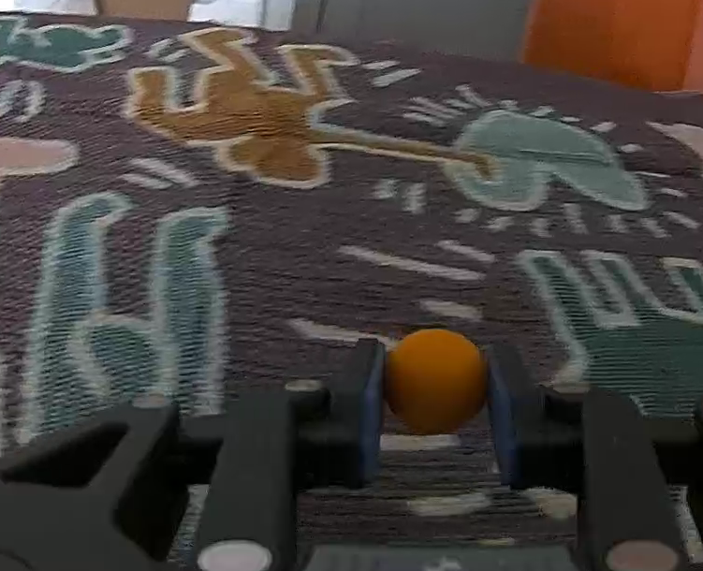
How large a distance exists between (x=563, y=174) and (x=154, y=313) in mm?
229

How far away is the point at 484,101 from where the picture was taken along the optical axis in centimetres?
42.0

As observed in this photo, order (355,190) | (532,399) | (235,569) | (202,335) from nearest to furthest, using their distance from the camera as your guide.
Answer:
1. (235,569)
2. (532,399)
3. (202,335)
4. (355,190)

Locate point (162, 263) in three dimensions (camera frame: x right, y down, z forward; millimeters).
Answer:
(-70, -7, 251)

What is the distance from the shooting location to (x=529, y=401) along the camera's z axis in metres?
0.11

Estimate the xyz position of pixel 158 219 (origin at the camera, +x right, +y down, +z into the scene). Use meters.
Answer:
(-0.077, -0.025, 0.270)

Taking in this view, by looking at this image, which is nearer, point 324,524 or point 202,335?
point 324,524

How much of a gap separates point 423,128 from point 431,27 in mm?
1402

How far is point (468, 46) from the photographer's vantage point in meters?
1.68

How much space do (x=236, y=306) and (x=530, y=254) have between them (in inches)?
5.11

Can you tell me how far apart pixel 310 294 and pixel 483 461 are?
0.287 ft

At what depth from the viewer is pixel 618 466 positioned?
0.260ft

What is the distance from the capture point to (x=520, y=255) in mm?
294

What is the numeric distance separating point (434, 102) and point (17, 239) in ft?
0.85

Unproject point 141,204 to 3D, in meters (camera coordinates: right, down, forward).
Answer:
(-0.086, -0.031, 0.275)

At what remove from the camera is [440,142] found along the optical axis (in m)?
0.36

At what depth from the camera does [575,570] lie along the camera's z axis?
2.37 inches

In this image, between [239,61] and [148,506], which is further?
[239,61]

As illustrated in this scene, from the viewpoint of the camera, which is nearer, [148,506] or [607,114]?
[148,506]

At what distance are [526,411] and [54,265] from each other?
0.630 feet

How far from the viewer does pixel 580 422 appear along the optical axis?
0.326ft

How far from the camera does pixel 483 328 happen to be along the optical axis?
25.6 cm

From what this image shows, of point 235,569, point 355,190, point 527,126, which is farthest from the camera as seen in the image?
point 527,126
